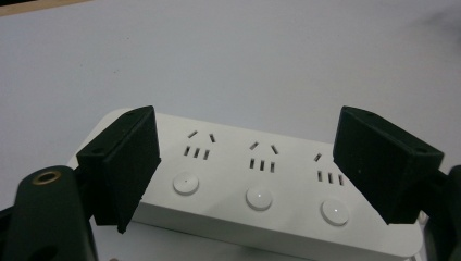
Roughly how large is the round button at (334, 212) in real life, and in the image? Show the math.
Actual span ~ 1.5 cm
Endpoints: (321, 212), (347, 212)
Apparent span = 347 - 321 = 26 px
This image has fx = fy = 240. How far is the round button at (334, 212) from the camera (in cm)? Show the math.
Distance = focal length * actual span / apparent span = 240 * 1.5 / 26 = 13.8 cm
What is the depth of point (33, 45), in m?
0.29
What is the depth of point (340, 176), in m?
0.15
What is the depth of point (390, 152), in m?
0.07
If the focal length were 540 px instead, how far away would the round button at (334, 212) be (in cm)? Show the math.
Distance = focal length * actual span / apparent span = 540 * 1.5 / 26 = 31.2 cm
